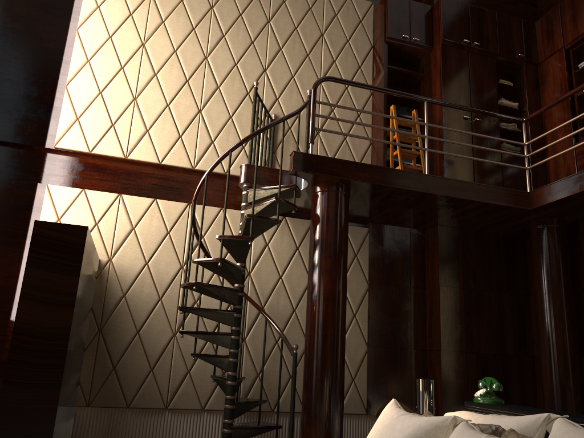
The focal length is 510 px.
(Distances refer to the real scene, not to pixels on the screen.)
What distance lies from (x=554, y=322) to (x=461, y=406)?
3.70 ft

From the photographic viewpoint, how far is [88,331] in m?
4.11

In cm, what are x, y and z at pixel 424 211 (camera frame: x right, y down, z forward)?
(122, -7, 467)

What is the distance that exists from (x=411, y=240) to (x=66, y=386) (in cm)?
344

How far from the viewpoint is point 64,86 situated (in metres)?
4.56

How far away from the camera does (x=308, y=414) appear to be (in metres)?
3.61

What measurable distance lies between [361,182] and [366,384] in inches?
77.1

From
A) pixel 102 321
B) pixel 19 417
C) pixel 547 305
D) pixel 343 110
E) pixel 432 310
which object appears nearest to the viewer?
pixel 19 417

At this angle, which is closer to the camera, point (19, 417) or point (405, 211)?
point (19, 417)

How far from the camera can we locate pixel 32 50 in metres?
4.56

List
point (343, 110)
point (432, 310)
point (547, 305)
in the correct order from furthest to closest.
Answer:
1. point (343, 110)
2. point (432, 310)
3. point (547, 305)

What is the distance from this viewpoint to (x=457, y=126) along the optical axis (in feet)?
17.1

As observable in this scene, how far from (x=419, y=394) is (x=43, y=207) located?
3.32 metres

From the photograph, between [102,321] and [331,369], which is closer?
[331,369]

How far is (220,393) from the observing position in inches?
169

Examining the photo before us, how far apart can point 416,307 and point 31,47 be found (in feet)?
14.3

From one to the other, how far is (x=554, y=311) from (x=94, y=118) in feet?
14.5

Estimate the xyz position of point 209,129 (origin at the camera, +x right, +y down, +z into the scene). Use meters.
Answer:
(-0.79, -0.86, 4.85)

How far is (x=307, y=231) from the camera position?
489cm

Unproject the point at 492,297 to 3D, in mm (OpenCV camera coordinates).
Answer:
(2000, 782, 5046)

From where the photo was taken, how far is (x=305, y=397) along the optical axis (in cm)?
367

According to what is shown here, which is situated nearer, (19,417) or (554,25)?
(19,417)

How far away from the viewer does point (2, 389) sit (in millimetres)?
2798
